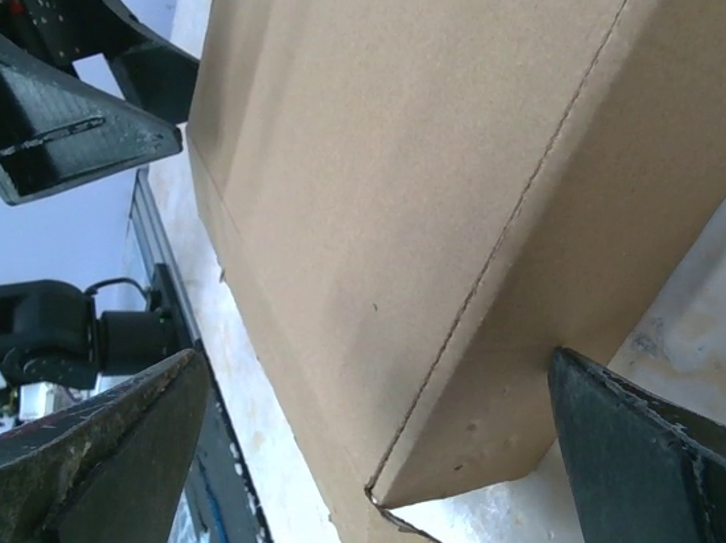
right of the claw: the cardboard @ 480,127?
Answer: yes
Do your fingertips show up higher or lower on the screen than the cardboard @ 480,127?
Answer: lower
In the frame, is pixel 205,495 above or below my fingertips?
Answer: below
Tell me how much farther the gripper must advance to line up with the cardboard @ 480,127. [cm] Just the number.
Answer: 3.4
